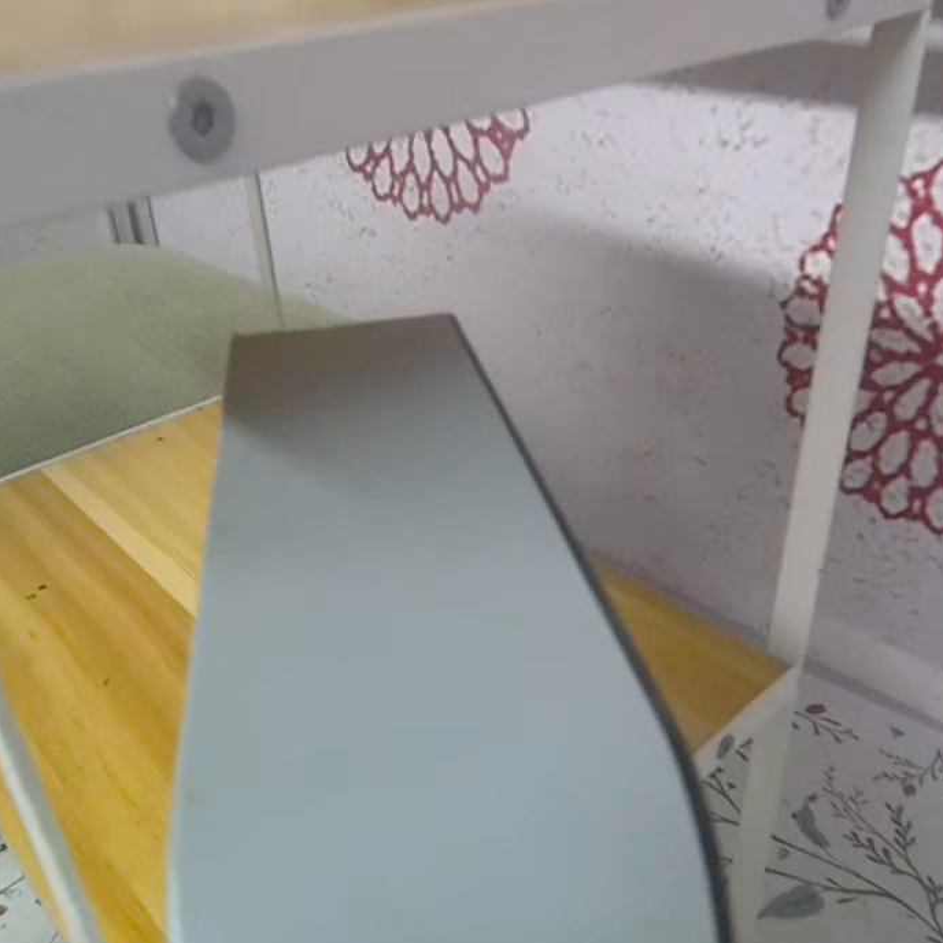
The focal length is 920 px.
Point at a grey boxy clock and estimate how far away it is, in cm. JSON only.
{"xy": [415, 776], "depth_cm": 7.5}
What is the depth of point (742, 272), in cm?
50.1
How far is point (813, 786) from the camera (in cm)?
45.5
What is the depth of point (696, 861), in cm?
7.1
